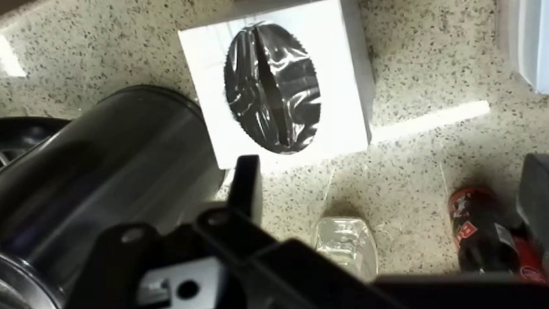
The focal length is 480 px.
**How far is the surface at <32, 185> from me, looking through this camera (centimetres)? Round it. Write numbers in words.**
thirty-four centimetres

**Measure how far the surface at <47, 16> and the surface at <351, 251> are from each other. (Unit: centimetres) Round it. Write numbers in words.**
thirty-eight centimetres

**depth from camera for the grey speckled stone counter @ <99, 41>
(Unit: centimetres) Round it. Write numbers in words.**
forty-eight centimetres

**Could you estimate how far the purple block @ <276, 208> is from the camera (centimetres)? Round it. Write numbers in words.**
can't see any purple block

